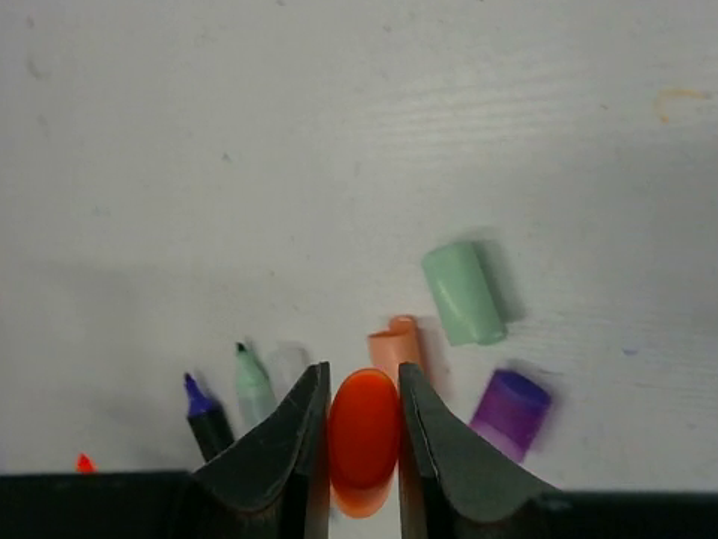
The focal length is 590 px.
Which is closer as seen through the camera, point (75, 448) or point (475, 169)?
point (475, 169)

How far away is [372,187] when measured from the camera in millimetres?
270

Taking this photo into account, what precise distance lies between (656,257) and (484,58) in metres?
0.10

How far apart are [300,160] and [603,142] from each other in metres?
0.15

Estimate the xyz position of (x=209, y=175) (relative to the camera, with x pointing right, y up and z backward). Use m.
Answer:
(-0.086, 0.054, -0.342)

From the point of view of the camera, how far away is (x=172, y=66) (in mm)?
345

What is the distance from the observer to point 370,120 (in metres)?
0.26

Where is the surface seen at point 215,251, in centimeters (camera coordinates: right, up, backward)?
(-8.5, 1.1, -35.2)

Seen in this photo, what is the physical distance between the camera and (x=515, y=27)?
215 mm

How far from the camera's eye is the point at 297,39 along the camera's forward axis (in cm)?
28.2

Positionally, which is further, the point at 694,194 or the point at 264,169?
the point at 264,169

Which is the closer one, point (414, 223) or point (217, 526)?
point (217, 526)

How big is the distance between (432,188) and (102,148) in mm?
269

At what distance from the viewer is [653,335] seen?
8.05 inches

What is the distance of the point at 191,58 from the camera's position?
1.092 feet

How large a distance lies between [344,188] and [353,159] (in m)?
0.01

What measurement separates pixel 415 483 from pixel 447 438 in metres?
0.02

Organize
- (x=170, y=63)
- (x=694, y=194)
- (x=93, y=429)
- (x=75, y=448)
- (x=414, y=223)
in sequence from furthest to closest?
(x=75, y=448) → (x=93, y=429) → (x=170, y=63) → (x=414, y=223) → (x=694, y=194)

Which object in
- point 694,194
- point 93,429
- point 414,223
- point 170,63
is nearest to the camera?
point 694,194

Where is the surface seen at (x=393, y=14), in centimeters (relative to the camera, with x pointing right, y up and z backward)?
(1.4, 10.7, -24.6)

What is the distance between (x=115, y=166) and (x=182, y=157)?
0.255 feet

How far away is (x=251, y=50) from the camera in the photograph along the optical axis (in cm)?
30.2

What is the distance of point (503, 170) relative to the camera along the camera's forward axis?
0.23 meters
